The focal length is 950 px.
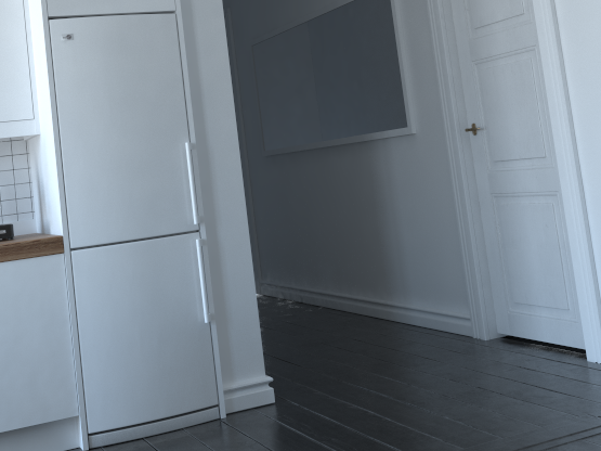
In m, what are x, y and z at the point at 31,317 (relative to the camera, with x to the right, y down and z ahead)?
(-1.10, 0.37, 4.03)

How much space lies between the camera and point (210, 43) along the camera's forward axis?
4.39 m

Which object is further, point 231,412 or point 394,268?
point 394,268

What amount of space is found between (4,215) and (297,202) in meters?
3.10

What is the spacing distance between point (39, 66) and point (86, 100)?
31 cm

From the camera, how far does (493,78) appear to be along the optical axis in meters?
4.99

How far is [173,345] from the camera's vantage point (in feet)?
13.9

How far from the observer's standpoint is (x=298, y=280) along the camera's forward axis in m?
7.58

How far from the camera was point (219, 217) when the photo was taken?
4.42 m

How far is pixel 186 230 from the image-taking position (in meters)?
4.28

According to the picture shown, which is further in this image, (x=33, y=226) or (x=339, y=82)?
(x=339, y=82)

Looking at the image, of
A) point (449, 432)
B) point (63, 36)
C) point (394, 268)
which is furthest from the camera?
point (394, 268)

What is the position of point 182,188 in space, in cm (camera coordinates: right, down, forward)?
(-52, -17, 427)

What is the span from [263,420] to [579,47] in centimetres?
216

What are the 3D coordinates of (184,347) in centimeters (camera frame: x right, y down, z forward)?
(-50, 52, 427)

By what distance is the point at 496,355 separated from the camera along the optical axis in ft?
16.2

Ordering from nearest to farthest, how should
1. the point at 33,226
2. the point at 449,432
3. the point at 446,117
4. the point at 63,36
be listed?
the point at 449,432 < the point at 63,36 < the point at 33,226 < the point at 446,117

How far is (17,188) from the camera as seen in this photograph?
4.66 meters

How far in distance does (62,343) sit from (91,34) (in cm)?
130

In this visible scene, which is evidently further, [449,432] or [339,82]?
[339,82]

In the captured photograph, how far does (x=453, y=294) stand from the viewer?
18.3 feet

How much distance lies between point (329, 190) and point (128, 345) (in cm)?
294

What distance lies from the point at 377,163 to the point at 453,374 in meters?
1.87
